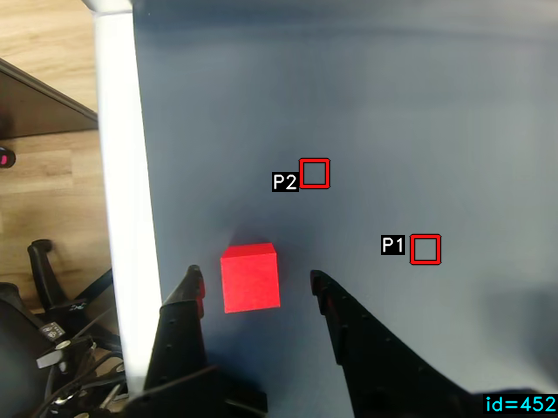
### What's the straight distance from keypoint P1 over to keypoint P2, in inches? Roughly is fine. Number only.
5

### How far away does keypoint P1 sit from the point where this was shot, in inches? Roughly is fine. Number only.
8

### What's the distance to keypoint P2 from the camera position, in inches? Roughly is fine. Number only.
8

